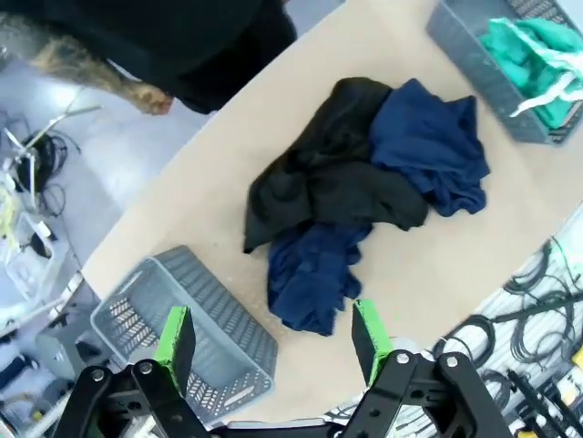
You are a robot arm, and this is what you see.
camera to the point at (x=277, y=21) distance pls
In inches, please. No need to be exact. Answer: 25 in
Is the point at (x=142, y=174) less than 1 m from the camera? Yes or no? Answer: No
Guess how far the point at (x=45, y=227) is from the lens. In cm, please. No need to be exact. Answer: 155 cm
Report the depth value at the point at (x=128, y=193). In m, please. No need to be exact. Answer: 1.53 m
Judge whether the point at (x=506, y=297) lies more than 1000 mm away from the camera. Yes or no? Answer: No
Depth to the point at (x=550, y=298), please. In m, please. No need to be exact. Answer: 0.67 m
